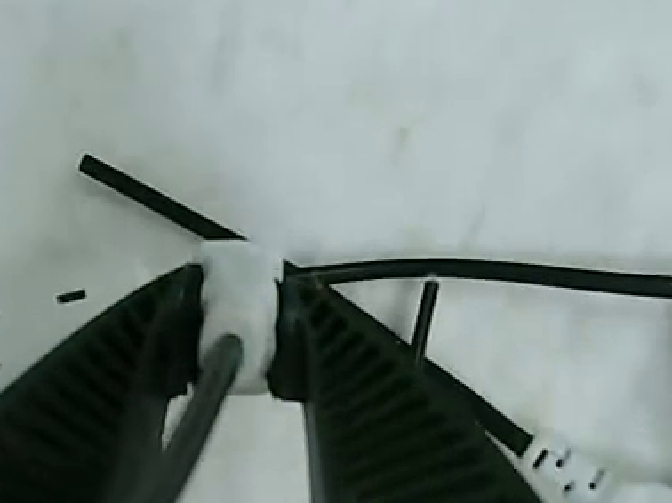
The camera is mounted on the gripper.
<question>how far away is the small white plug located at 239,274 from the white socket located at 16,333
No need to be exact. Don't use digits.</question>
<answer>eleven centimetres</answer>
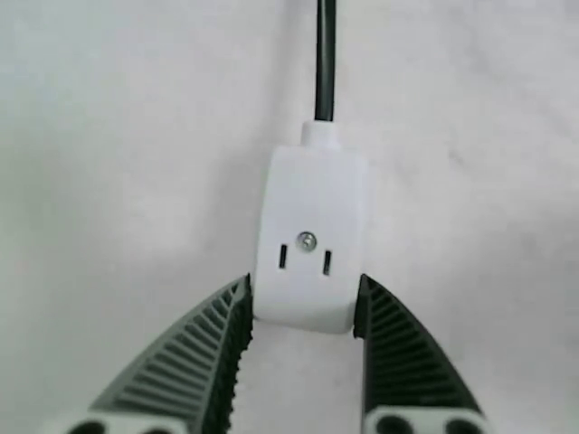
<question>how far away is the spot at pixel 270,309 from the spot at pixel 528,107
No need to be exact. Don't use digits.</question>
<answer>eleven centimetres</answer>
